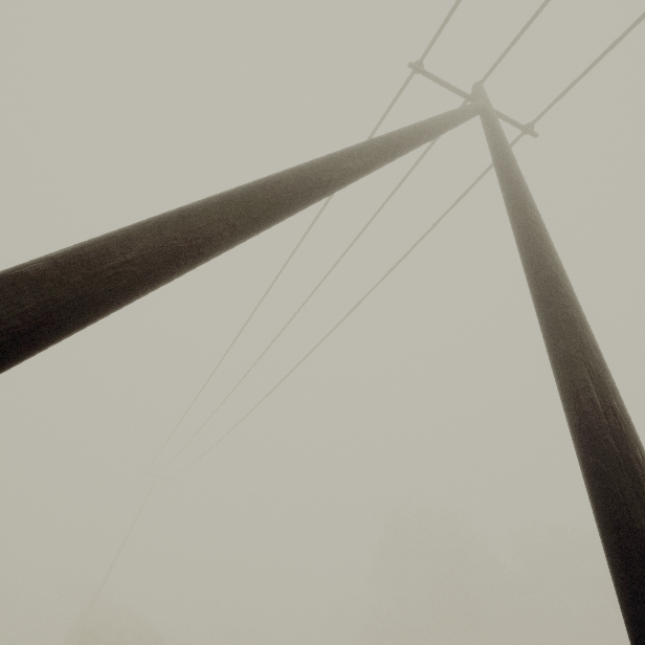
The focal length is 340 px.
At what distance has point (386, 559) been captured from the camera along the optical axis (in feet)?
113

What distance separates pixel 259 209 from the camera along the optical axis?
5.22 feet

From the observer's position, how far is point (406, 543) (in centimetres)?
3323

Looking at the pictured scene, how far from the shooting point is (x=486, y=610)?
2695 cm

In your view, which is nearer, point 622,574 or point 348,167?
point 622,574

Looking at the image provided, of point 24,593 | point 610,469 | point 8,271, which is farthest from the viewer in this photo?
point 24,593

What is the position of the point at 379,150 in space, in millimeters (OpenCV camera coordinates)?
(435, -1338, 2573)

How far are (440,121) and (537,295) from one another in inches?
98.3

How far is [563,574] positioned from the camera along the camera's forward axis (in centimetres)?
3142

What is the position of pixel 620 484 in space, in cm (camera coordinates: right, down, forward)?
(123, 67, 140)

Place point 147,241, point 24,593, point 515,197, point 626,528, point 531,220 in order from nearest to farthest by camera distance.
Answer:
point 147,241 → point 626,528 → point 531,220 → point 515,197 → point 24,593

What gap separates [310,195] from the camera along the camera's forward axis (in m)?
1.91

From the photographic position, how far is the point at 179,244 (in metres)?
1.27

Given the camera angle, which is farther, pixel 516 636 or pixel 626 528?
pixel 516 636

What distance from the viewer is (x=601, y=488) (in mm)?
1441

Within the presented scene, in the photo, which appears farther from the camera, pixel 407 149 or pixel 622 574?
pixel 407 149
